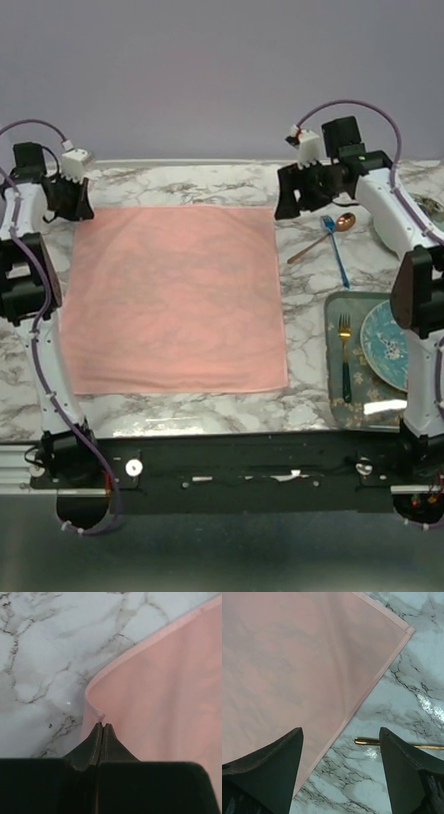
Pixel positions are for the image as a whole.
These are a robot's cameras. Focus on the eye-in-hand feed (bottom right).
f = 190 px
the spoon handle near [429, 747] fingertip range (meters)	0.152
